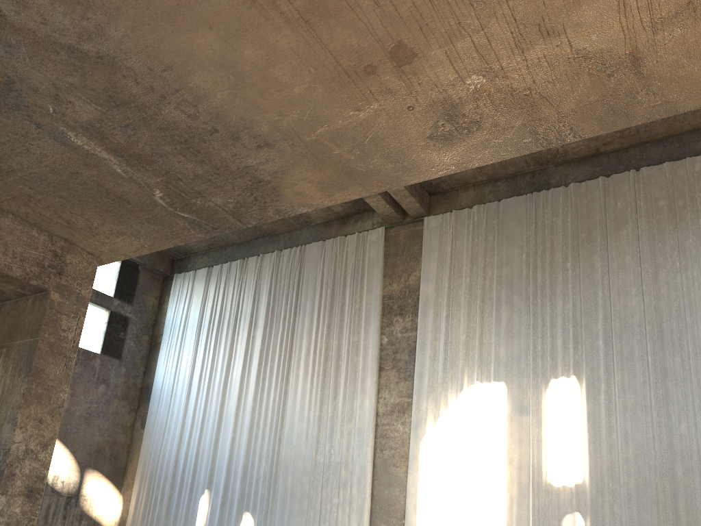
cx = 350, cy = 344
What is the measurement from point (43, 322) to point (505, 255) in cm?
968

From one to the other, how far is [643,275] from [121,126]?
998cm

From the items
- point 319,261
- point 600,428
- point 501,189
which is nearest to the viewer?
point 600,428

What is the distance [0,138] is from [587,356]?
1005 cm

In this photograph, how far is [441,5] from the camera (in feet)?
10.6

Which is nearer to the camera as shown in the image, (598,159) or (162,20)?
(162,20)

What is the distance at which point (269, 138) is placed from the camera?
14.6 feet

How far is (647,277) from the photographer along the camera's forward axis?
1126cm

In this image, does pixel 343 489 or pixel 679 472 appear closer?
pixel 679 472

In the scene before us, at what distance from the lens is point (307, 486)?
13956 millimetres

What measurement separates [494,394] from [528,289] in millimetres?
2327

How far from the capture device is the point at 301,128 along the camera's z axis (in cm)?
430

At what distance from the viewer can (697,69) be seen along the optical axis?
138 inches

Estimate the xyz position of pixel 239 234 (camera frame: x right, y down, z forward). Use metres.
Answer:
(-3.25, -3.22, 17.67)

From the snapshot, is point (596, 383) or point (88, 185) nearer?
point (88, 185)

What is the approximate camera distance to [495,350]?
1248 centimetres

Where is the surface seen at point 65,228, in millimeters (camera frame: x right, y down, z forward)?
(-2896, -1177, 6110)

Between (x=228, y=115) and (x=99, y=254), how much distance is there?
3128 millimetres

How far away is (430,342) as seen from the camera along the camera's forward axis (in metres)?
13.4

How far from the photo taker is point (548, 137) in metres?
4.16

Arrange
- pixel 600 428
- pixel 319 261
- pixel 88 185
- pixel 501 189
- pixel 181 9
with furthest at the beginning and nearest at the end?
pixel 319 261 > pixel 501 189 > pixel 600 428 > pixel 88 185 > pixel 181 9

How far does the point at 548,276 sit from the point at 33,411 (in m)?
9.88

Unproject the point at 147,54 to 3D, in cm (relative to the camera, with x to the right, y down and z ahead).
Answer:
(-127, -181, 375)
